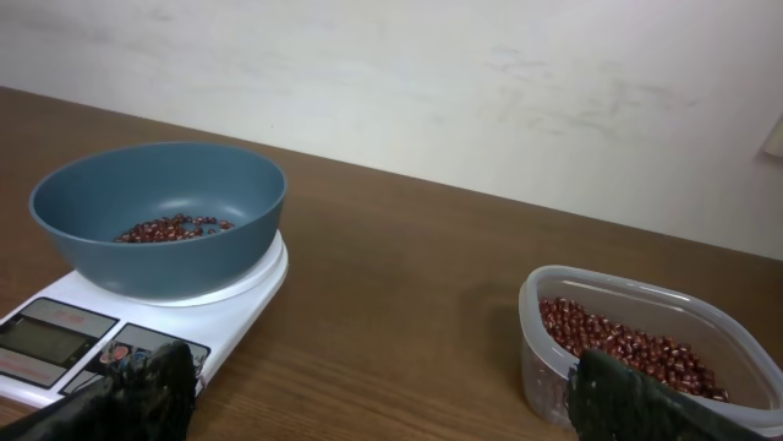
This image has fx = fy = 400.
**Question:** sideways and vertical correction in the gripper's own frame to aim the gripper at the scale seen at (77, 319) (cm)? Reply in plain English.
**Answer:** To line the gripper up with the scale seen at (77, 319) in its own frame, it should move 22.1 centimeters to the left and 10.8 centimeters down.

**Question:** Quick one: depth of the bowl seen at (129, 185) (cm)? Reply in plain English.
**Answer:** From the lens, the bowl seen at (129, 185) is about 34.5 centimeters away.

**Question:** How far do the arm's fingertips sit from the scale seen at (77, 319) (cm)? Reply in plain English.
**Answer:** The gap from the gripper tips to the scale is around 28.8 centimeters.

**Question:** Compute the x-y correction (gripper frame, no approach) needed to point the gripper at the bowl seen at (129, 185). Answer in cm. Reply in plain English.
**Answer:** The alignment correction needed for the bowl seen at (129, 185) in the tool frame is 22.9 centimeters to the left and 4.5 centimeters down.

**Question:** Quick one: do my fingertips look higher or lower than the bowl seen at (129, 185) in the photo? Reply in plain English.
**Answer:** The fingertips are lower in the photo.

